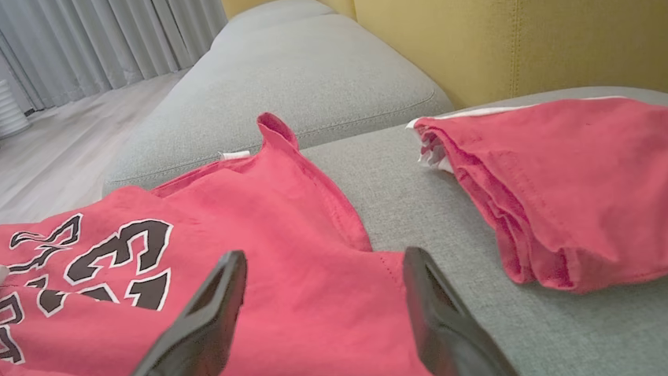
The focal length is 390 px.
Q: is pixel 78,88 more distant from the lens than pixel 479,66
A: Yep.
Q: Let me check the distance from pixel 308,71 to pixel 592,141.
A: About 55cm.
Q: Which one's further back, pixel 301,144 or pixel 258,45?
A: Pixel 258,45.
Q: the depth at pixel 171,306?
A: About 20cm.
Q: From where this photo was taken, how far away is pixel 592,141?
A: About 21cm.
Q: If I'm looking through this camera, how far away is pixel 308,71?
A: About 70cm.
Q: Find the real distance, not the image one, between pixel 301,144 and pixel 171,306.
A: About 38cm.
